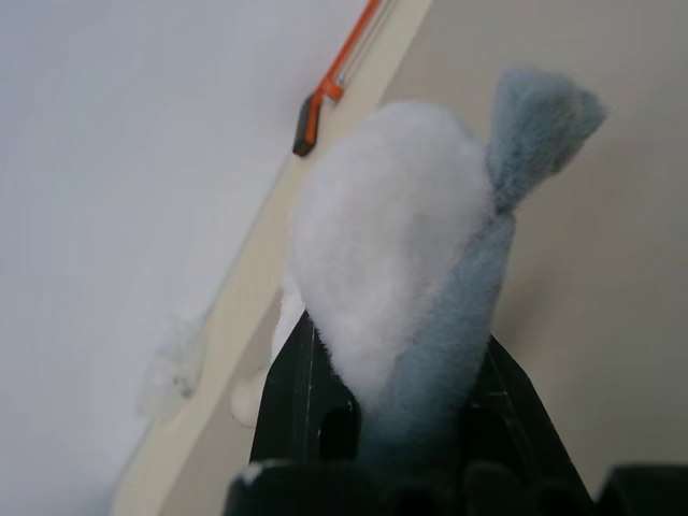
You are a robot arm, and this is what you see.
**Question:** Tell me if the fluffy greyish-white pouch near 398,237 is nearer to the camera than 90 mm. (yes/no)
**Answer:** yes

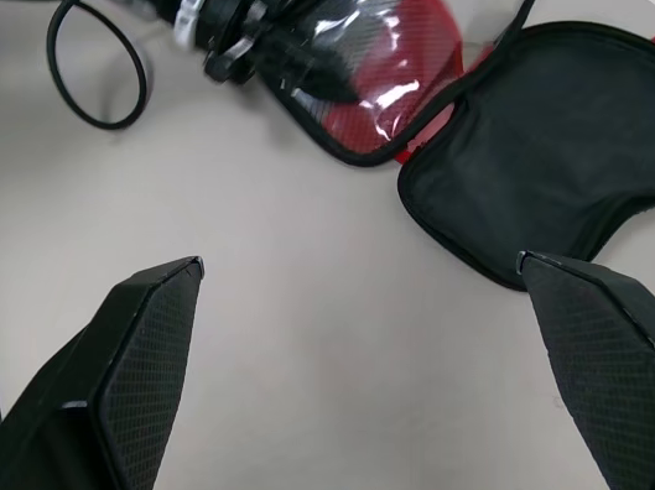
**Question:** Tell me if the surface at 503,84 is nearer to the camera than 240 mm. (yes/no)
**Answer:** no

